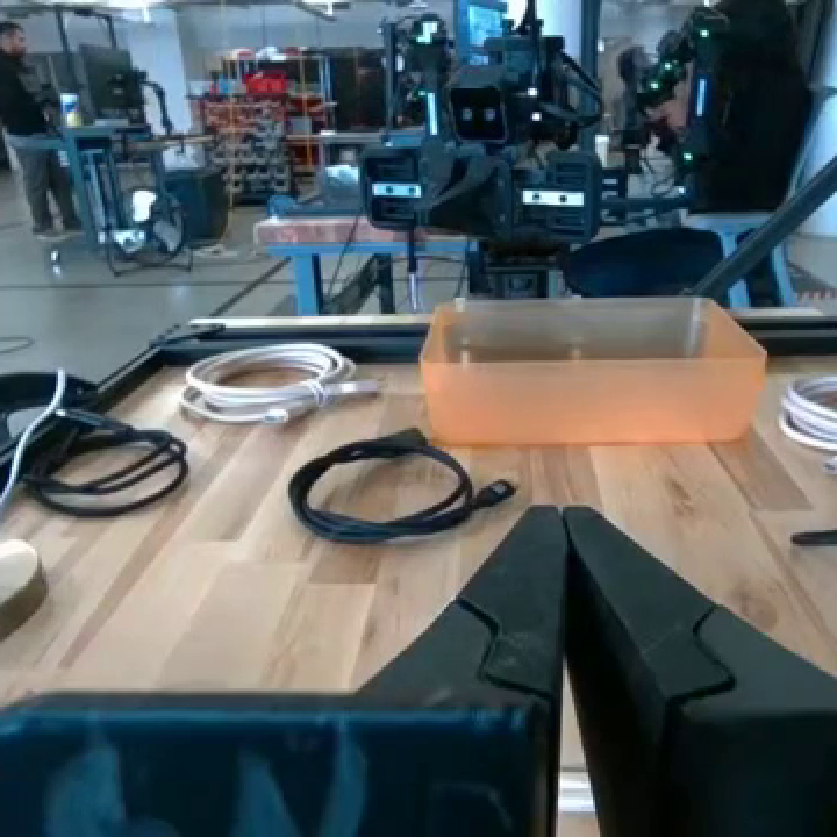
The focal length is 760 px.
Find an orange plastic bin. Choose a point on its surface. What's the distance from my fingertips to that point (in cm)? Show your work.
Where the fingertips would meet: at (563, 557), depth ≈ 11.0 cm
Orange plastic bin: at (547, 370), depth ≈ 52.1 cm
Forward = object depth - fingertip depth = 52.1 - 11.0 = 41.1 cm
Right of the fingertips ≈ 2.7 cm
Down from the fingertips ≈ -5.7 cm
Distance = √(forward² + right² + down²) = √(41.1² + 2.7² + (-5.7)²) = 41.6 cm
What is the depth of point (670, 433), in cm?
55.4
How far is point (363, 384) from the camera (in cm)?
68.8
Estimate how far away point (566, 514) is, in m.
0.10
